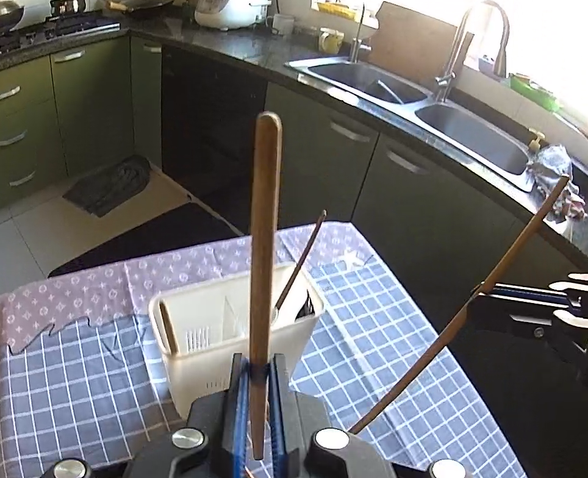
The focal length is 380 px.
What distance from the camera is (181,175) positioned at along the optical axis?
1.686 m

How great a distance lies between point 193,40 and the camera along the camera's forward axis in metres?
1.258

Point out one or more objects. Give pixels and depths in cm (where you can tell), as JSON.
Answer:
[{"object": "light wooden chopstick", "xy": [263, 253]}, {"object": "double sink", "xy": [413, 99]}, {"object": "white utensil basket", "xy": [199, 356], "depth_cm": 27.1}, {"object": "table", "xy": [64, 393], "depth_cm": 34.9}, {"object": "stove", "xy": [34, 33], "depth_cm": 125.6}]

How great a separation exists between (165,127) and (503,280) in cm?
146.6

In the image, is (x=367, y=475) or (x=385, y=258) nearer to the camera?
(x=367, y=475)

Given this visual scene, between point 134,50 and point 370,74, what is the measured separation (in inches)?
41.77

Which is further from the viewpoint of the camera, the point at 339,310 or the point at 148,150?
the point at 148,150

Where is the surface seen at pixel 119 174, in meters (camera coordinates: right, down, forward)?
(-0.912, -0.357, 1.816)

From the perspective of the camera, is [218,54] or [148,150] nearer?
[218,54]

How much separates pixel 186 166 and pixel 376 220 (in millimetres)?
942

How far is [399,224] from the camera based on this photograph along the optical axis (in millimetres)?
1012

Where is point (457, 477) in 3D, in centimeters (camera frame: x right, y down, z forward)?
(3.7, 4.9, 6.3)

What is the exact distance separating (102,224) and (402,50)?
1469mm

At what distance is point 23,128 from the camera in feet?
4.223

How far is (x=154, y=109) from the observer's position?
158.7 centimetres

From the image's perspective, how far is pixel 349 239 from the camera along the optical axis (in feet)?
2.122

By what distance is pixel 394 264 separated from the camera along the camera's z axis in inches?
42.46

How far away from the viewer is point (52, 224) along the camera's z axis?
59.11 inches
